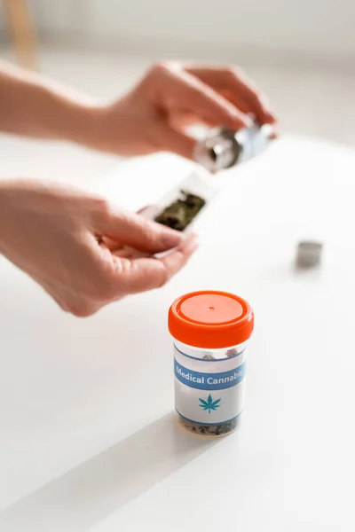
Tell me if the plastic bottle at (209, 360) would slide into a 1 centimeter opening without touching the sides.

no

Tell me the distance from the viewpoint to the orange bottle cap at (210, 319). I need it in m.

The depth is 0.482 meters.

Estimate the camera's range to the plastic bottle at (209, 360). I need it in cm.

Estimated at 47.7 centimeters.

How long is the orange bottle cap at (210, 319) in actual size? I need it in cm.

around 4.2 centimeters

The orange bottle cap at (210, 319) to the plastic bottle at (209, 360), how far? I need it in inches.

About 0.8 inches.

